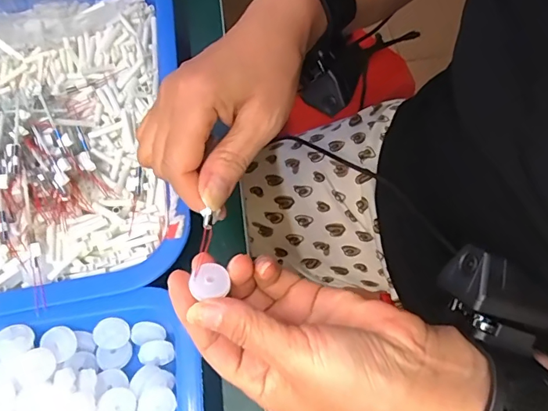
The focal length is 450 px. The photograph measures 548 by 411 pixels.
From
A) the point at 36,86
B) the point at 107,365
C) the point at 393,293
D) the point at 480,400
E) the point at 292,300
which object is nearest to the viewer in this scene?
the point at 480,400

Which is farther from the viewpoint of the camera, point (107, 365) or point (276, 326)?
point (107, 365)

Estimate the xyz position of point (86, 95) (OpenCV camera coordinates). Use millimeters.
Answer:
(-149, -88, 353)

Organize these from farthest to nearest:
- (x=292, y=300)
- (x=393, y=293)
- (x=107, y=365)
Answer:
(x=393, y=293) > (x=107, y=365) > (x=292, y=300)

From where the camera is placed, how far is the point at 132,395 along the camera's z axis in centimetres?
26.5

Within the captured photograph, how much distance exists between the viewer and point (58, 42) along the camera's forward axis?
1.212 ft

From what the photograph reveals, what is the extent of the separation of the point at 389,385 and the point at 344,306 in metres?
0.052

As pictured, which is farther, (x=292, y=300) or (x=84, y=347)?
(x=84, y=347)

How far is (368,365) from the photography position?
0.664 ft

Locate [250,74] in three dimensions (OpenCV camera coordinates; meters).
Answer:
(-0.013, -0.072, 0.243)

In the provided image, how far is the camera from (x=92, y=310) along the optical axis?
0.279 m

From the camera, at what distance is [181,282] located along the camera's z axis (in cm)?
23.6

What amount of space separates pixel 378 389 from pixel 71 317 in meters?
0.188

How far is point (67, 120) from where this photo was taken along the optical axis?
0.335 meters

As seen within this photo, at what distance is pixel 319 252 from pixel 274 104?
28.6cm

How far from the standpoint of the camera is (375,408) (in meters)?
0.201

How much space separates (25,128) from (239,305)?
0.206 m

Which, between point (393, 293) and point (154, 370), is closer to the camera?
point (154, 370)

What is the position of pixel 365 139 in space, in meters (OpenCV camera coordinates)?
(0.103, -0.075, 0.497)

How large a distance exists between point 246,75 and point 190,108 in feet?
0.118

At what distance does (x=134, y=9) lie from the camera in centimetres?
39.1

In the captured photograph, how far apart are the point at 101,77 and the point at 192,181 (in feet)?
0.573

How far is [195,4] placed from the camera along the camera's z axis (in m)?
0.473
